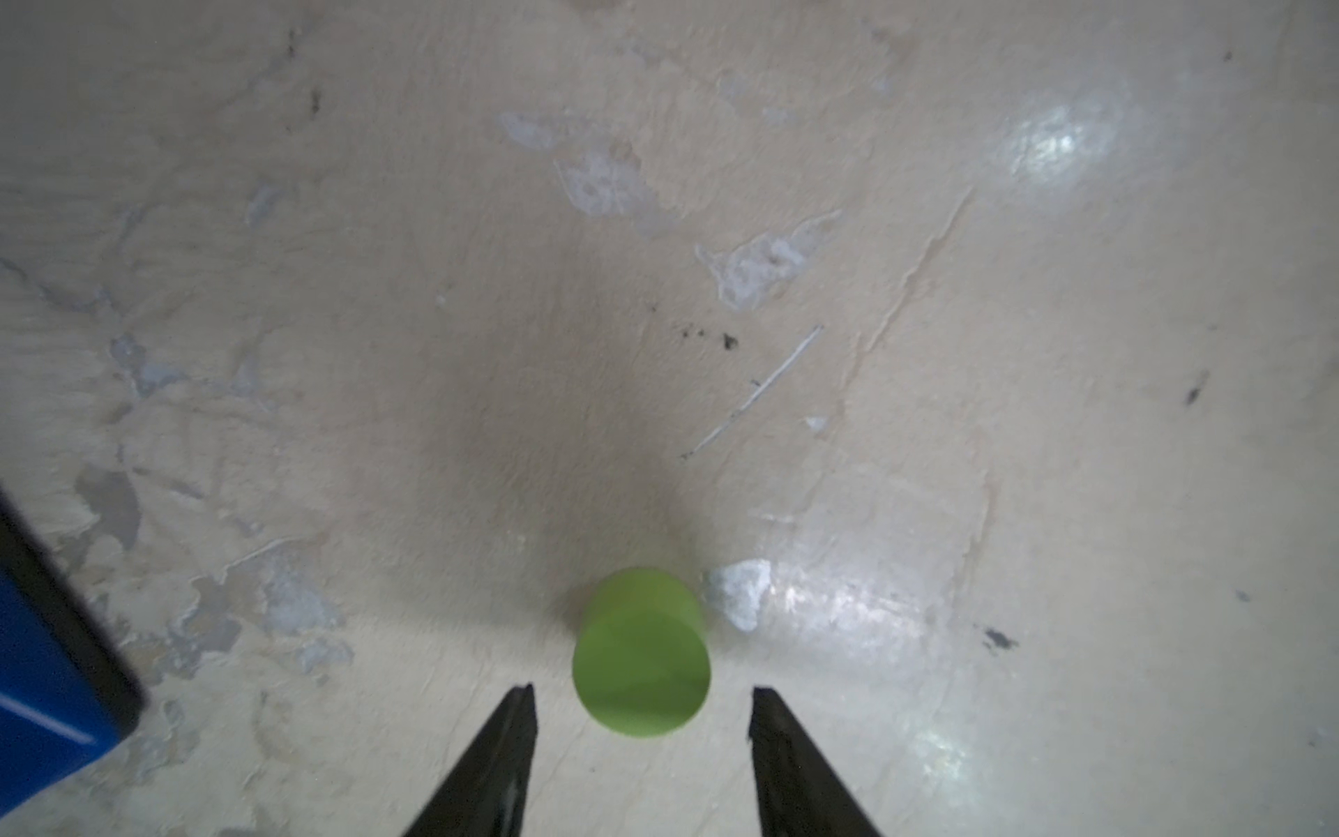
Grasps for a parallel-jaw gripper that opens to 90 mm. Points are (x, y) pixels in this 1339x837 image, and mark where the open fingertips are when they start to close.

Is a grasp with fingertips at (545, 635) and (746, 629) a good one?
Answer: Yes

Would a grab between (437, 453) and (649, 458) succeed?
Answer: No

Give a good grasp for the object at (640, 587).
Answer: [[538, 630], [751, 644]]

